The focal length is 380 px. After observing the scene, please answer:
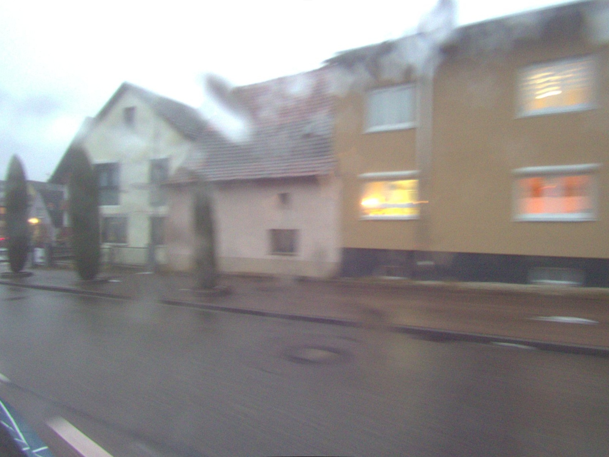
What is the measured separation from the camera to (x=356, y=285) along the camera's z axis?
34.5ft

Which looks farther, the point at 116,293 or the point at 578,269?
the point at 116,293

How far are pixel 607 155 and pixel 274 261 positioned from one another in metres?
9.29

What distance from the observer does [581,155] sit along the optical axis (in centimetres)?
866

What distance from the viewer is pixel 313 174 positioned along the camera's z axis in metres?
11.7

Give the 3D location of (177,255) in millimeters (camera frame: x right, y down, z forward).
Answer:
(-4950, 1013, 14852)

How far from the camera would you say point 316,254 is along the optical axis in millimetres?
11879

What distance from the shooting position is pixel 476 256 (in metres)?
9.69

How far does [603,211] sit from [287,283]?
8.29 meters

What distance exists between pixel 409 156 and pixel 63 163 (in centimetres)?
4044

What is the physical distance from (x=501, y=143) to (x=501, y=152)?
218mm

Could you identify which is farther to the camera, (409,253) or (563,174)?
(409,253)

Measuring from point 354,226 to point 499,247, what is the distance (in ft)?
12.7

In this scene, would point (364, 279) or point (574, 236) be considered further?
point (364, 279)

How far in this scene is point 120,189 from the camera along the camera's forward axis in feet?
62.2

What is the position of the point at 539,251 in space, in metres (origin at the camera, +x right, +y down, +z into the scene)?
(5.65, 0.53, 9.05)

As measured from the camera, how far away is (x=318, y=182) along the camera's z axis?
11.8 meters

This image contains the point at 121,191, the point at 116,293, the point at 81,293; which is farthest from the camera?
the point at 121,191

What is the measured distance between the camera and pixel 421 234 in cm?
1038

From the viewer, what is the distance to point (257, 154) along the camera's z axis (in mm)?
14052

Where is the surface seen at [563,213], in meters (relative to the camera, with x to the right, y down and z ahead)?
(6.14, -0.35, 8.90)

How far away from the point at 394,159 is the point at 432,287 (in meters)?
3.59

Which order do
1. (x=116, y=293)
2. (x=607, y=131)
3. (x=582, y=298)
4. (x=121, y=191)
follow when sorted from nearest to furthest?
(x=582, y=298), (x=607, y=131), (x=116, y=293), (x=121, y=191)
